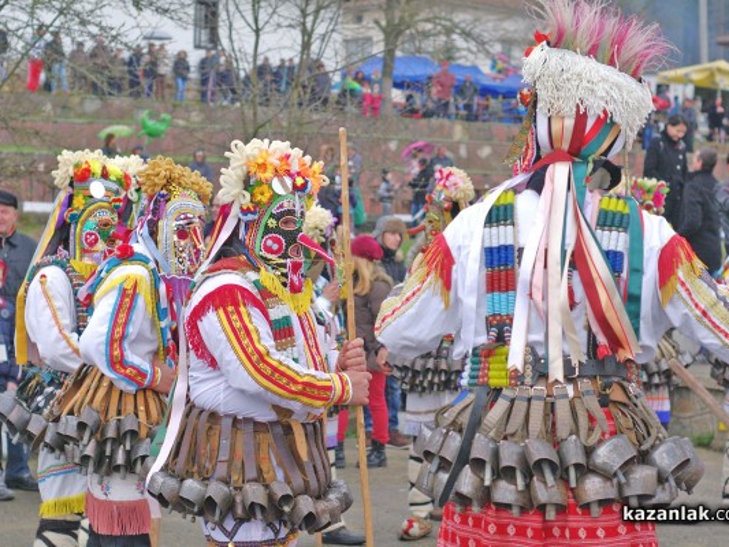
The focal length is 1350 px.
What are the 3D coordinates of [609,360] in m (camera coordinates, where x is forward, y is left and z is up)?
(5.14, -0.93, -0.33)

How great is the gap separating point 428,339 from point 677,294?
100cm

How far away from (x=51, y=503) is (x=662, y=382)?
5.29 meters

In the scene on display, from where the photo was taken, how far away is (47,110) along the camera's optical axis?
24.0 metres

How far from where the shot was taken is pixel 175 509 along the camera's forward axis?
5.75m

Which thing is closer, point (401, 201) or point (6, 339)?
point (6, 339)

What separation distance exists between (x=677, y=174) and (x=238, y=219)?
35.1ft

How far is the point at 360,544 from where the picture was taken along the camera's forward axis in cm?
932

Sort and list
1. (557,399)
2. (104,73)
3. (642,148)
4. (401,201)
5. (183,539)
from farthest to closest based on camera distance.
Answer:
(642,148) → (401,201) → (104,73) → (183,539) → (557,399)

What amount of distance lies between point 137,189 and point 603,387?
12.5 ft

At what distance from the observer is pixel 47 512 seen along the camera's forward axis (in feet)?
24.4

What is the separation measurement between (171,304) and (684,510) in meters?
2.78

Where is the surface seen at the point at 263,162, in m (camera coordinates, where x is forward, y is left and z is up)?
(5.82, 0.44, 0.48)

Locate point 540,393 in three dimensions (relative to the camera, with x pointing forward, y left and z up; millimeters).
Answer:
(5043, -659, -447)

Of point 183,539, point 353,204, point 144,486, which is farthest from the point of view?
point 353,204

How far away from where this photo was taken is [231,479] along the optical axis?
5.62 meters

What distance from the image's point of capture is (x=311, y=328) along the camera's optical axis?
236 inches

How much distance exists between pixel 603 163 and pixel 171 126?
20990 millimetres

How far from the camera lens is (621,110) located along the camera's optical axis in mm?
5256

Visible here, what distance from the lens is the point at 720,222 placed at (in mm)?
14674

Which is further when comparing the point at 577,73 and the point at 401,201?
the point at 401,201

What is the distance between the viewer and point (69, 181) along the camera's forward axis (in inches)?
318
